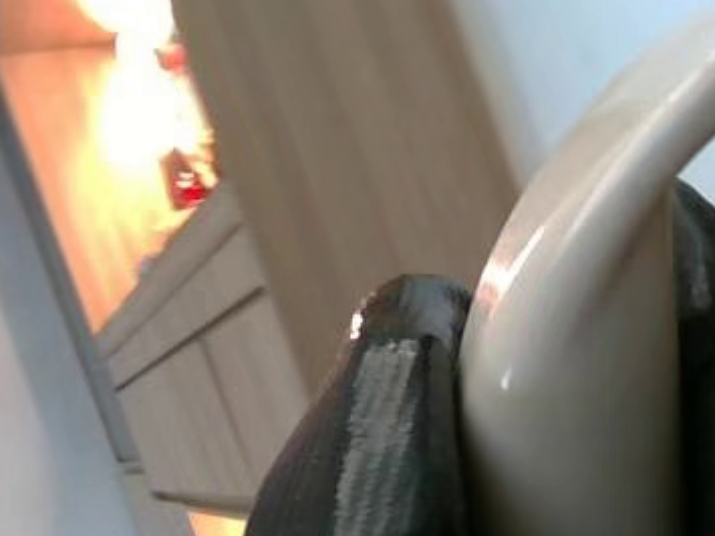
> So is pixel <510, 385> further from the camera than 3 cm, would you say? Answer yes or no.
Yes.
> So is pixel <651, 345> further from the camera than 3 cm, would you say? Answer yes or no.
Yes.
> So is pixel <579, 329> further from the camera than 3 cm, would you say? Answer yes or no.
Yes.
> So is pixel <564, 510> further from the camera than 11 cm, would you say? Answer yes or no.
No.
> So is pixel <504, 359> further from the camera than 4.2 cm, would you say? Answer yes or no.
Yes.
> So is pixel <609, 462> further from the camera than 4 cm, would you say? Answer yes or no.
Yes.
